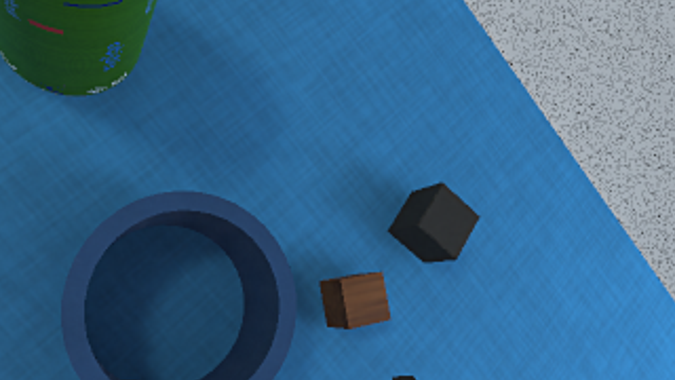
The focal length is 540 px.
From the lens, the block @ x=355, y=300 is about 26.4 centimeters away.
From the lens, the spot at x=595, y=243 is about 38.3 centimeters away.
From the lens, the cube @ x=433, y=224 is about 28.7 centimeters away.
From the lens, the spot at x=665, y=226 is about 145.3 centimeters away.
